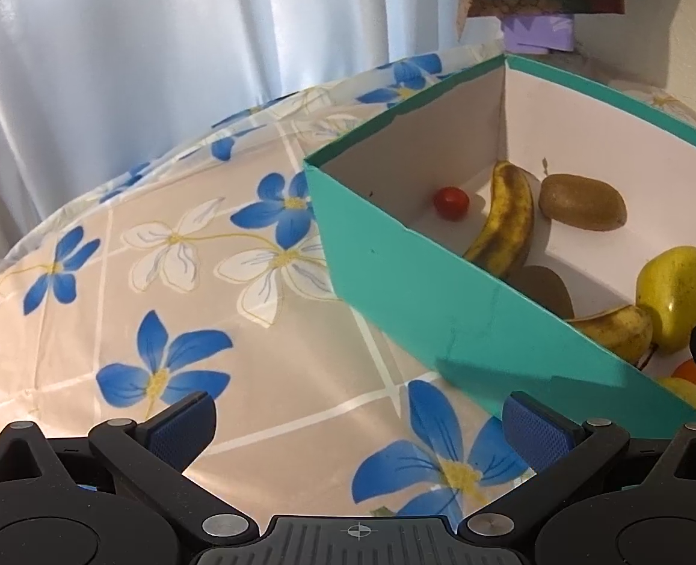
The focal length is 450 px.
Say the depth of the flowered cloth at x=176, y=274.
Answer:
35 centimetres
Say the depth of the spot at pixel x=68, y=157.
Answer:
45 centimetres
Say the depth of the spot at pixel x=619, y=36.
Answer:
47 centimetres
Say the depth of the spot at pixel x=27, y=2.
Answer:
30 centimetres
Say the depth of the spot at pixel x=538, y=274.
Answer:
26 centimetres
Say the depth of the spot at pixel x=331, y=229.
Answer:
26 centimetres
